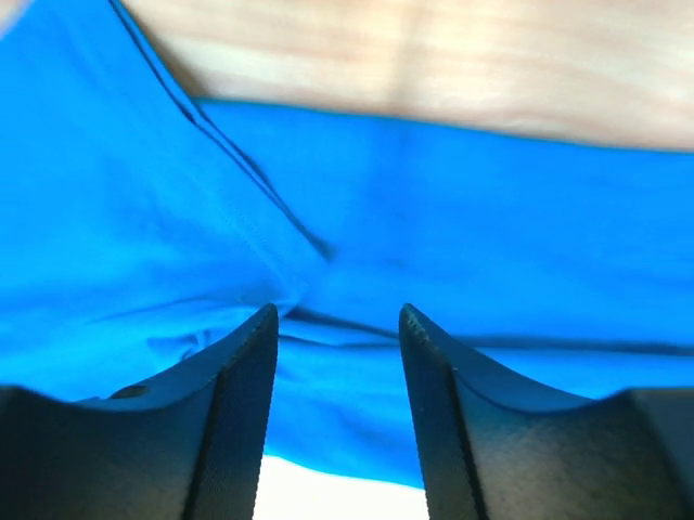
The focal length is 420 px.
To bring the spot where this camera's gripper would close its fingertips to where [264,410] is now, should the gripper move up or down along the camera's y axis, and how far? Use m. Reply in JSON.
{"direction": "down", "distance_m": 0.024}

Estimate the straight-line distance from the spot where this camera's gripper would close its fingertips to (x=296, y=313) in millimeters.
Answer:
67

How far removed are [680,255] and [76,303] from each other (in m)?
0.29

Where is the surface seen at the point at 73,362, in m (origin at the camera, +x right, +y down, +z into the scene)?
(-0.147, 0.057, 0.228)

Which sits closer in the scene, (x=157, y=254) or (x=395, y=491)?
(x=157, y=254)

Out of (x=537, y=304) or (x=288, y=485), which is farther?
(x=288, y=485)

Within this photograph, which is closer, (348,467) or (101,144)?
(101,144)

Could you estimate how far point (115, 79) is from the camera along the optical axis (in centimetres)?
18.6

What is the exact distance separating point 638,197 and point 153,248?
0.748 feet

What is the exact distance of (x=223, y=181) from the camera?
0.20 meters

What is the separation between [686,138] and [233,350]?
0.21m

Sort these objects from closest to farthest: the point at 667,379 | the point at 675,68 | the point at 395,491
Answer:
1. the point at 675,68
2. the point at 667,379
3. the point at 395,491

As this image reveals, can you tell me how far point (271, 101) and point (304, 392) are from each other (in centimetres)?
14.8

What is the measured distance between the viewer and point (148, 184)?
197 mm

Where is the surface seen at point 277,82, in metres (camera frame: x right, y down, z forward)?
(-0.029, -0.078, 0.187)

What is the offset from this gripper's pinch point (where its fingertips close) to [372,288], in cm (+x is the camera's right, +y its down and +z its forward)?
(1.6, -0.5, 5.7)

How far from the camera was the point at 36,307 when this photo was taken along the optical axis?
0.709 ft

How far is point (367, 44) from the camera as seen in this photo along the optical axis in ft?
0.59

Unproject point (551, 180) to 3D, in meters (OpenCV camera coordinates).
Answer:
(0.094, -0.035, 0.188)

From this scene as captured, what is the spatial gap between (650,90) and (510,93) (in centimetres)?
5.9

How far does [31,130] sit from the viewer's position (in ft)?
0.64

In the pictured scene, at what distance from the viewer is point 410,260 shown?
0.665 ft

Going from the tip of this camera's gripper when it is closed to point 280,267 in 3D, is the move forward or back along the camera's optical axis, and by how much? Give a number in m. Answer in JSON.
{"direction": "forward", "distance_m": 0.056}

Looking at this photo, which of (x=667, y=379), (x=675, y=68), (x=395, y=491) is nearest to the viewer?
(x=675, y=68)

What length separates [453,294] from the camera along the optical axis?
20.6cm

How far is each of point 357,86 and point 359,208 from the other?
5.4cm

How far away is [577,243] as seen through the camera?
194 millimetres
